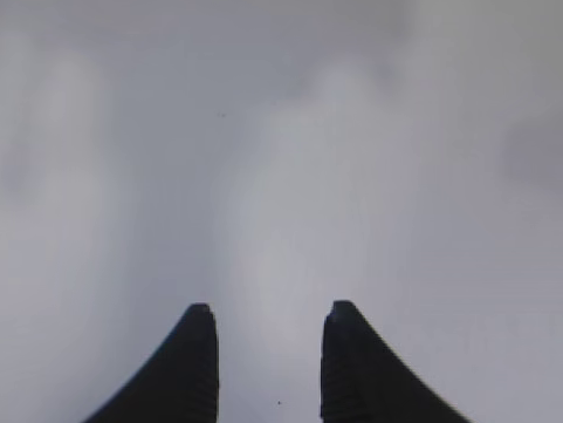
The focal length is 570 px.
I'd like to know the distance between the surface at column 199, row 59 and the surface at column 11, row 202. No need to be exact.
4 inches
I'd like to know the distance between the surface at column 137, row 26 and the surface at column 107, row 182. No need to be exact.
3 inches
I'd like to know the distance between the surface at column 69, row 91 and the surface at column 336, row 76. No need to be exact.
5 inches
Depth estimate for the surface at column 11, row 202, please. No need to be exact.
10 inches
